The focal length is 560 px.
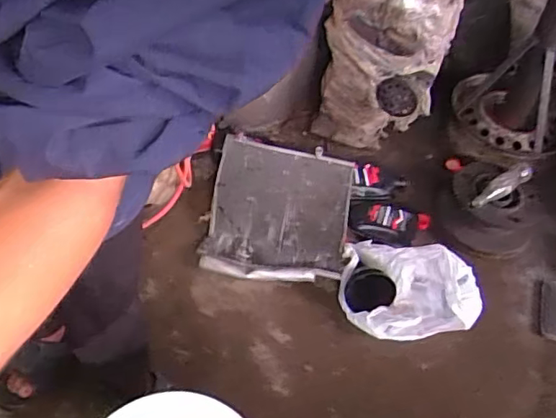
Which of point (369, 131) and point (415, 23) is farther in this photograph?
point (369, 131)

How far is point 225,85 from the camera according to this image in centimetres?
28.2

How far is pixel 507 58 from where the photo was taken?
1412mm

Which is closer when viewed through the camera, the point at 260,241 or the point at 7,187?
the point at 7,187

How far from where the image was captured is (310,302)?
1344mm

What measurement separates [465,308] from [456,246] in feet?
0.517

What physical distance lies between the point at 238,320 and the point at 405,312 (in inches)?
15.70

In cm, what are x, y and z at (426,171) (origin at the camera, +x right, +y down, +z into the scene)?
(41.1, -10.4, 155.0)

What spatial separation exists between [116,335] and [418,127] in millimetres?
897

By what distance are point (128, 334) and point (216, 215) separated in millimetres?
420

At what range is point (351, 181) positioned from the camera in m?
1.487

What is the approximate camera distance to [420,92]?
4.483 feet

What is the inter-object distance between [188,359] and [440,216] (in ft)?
2.347

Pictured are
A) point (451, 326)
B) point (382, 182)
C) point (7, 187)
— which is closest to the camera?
point (7, 187)

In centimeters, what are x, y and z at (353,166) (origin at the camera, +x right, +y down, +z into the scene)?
(20.5, -11.5, 151.1)

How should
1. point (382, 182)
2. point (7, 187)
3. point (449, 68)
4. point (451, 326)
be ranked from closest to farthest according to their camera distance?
point (7, 187)
point (451, 326)
point (382, 182)
point (449, 68)

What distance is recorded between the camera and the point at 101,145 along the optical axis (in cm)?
28.6

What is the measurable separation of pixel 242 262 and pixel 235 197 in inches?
7.45

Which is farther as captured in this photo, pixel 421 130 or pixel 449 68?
pixel 449 68

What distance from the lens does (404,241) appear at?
138.4 cm

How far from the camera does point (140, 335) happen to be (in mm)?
1165

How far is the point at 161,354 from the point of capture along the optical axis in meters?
1.330

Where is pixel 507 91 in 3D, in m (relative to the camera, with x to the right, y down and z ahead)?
(0.575, -0.294, 1.408)
